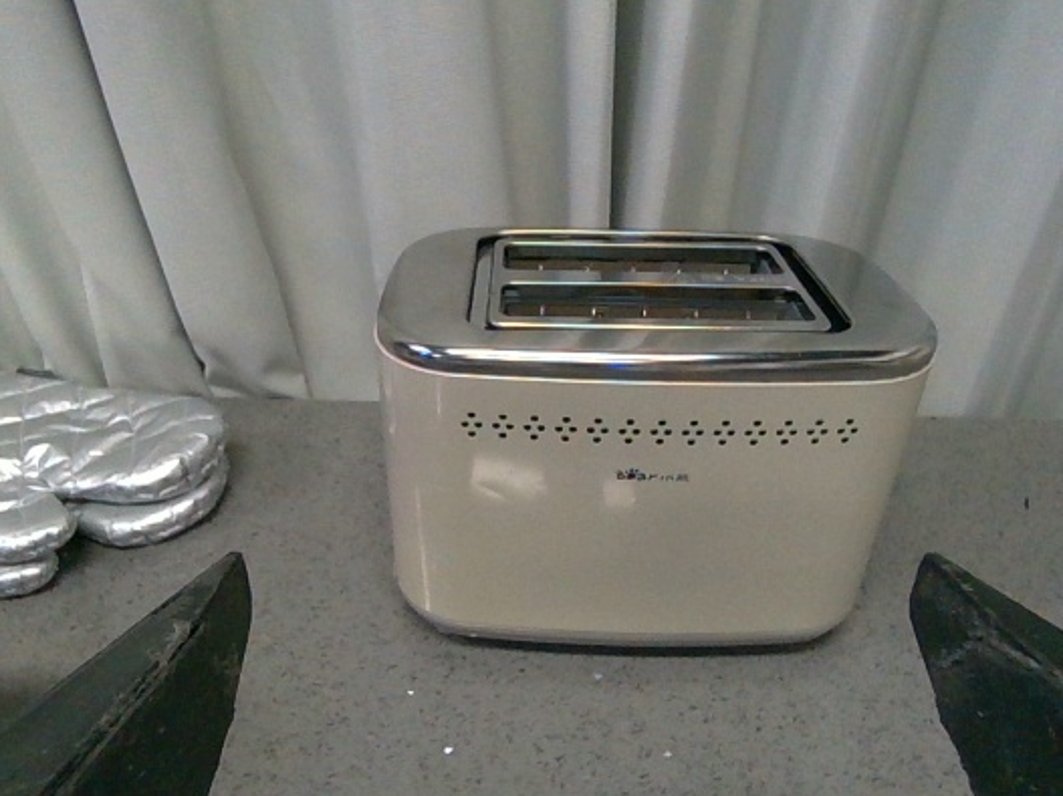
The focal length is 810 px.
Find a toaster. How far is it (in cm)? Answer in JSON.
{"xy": [648, 426], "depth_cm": 34.3}
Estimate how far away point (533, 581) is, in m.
0.393
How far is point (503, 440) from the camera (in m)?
0.351
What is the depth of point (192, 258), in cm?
56.2
